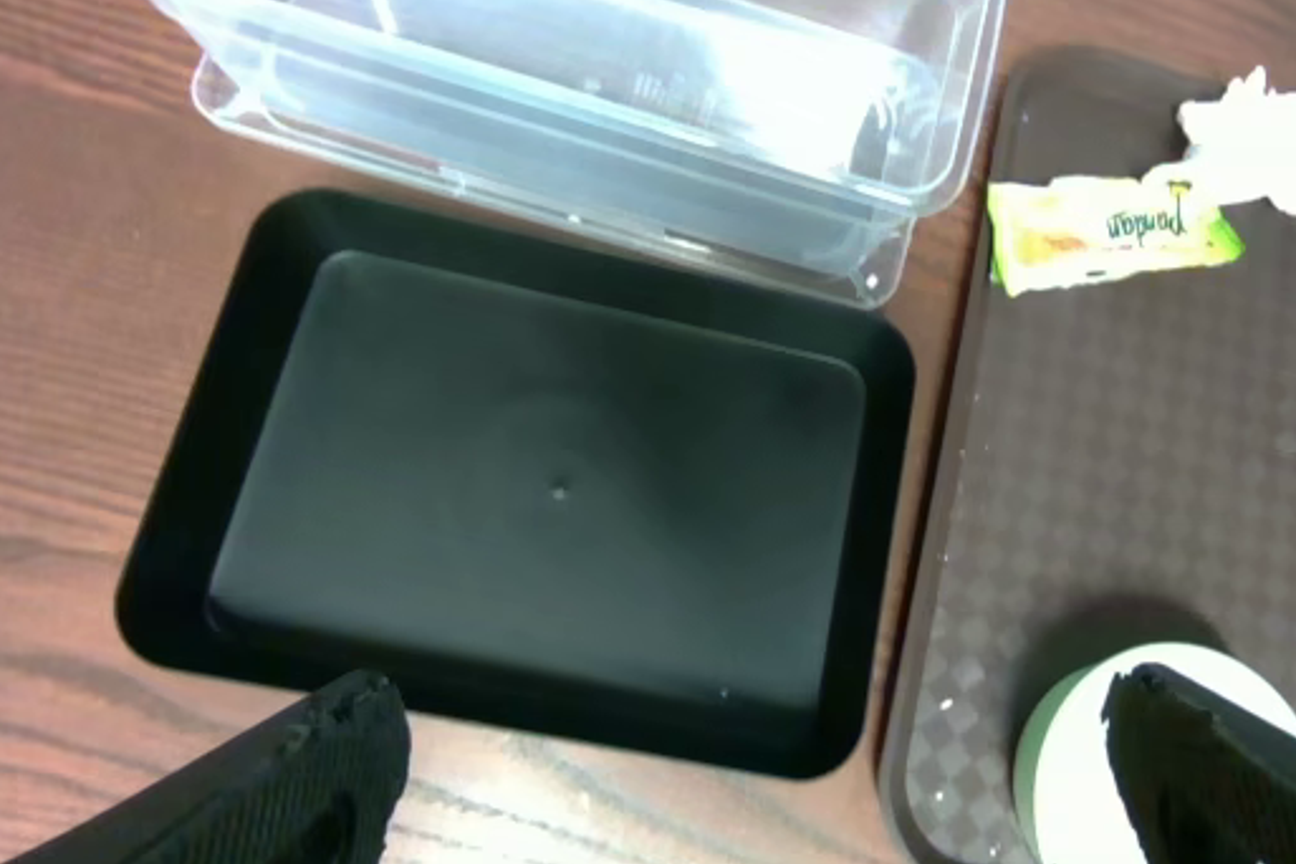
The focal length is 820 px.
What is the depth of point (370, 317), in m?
0.349
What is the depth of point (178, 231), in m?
0.349
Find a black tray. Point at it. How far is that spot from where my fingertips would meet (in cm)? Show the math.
Where the fingertips would meet: at (744, 712), depth ≈ 9.5 cm
Black tray: at (524, 496), depth ≈ 34.2 cm
Forward = object depth − fingertip depth = 34.2 − 9.5 = 24.7 cm
Right of the fingertips ≈ -9.4 cm
Down from the fingertips ≈ -0.2 cm
Total distance = √(forward² + right² + down²) = √(24.7² + (-9.4)² + (-0.2)²) = 26.4 cm
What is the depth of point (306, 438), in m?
0.335
